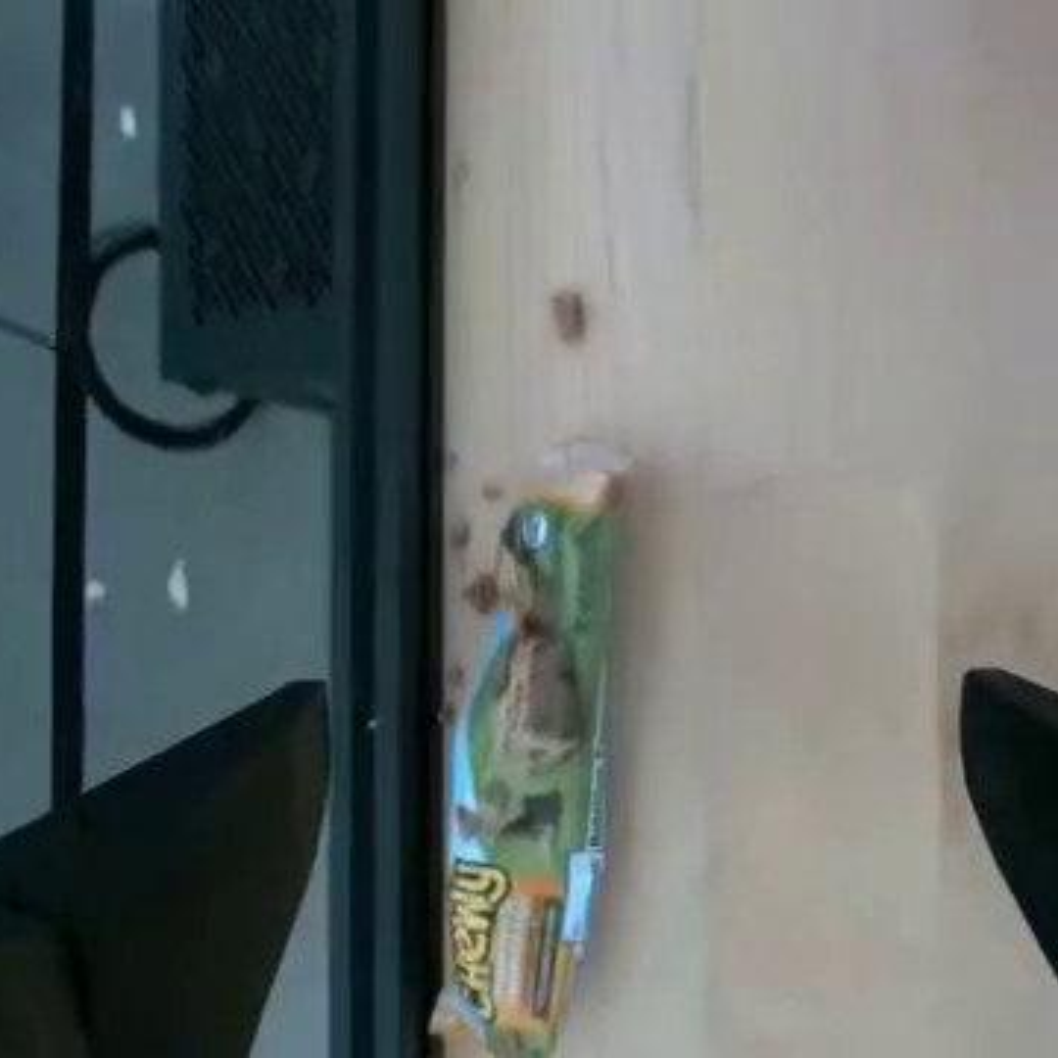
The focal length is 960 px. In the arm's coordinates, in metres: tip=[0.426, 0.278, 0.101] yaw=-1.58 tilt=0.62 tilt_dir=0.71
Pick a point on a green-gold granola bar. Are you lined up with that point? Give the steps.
Green-gold granola bar: at (530, 771)
Where the gripper would land if it went straight down: (798, 674)
Offset right in the picture ≈ -0.050 m
Offset up in the picture ≈ -0.019 m
Picture right, in the arm's axes = (cos(yaw), sin(yaw)) = (cos(-1.58), sin(-1.58)) = (-0.009, -1.000)
Picture up, in the arm's axes = (-sin(yaw), cos(yaw)) = (1.000, -0.009)
Move = offset right × picture right + offset up × picture up = -0.050 × (-0.009, -1.000) + (-0.019) × (1.000, -0.009) = (-0.019, 0.050) m
Goal = tip + move = (0.426, 0.278) + (-0.019, 0.050) = (0.407, 0.328) m
Distance to move = √((-0.019)² + 0.050²) = 0.053 m
Lined up (within 0.02 m)? 0.053 ≥ 0.02, so no
